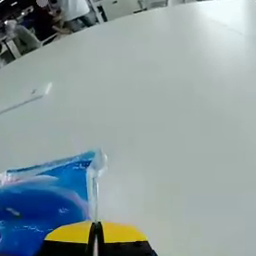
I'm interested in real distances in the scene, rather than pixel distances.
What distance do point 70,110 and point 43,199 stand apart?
17.6 centimetres

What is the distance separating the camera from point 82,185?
13.7 cm

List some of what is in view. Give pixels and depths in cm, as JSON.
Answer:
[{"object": "crinkly blue plastic packet", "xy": [37, 203], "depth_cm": 13.3}]

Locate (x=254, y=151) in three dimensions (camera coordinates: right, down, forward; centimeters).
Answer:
(11.8, 2.0, 15.2)

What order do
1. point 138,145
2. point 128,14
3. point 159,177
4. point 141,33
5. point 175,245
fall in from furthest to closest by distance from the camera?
point 128,14 → point 141,33 → point 138,145 → point 159,177 → point 175,245

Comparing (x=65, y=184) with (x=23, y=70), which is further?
(x=23, y=70)

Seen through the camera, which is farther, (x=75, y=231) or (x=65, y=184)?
(x=65, y=184)

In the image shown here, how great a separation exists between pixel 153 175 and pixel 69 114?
0.165m

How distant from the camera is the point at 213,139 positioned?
0.176 meters

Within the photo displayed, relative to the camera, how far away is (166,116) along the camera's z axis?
217mm

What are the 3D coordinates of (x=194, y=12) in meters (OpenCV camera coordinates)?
(0.252, -0.405, 0.582)

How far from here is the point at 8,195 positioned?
137 millimetres

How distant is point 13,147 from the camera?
252 mm

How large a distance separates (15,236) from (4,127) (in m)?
0.248

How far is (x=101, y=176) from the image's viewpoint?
0.178 meters

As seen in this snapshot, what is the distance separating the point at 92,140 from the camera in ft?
0.720

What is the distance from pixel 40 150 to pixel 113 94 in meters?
0.129

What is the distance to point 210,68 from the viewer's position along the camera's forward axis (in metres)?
0.272
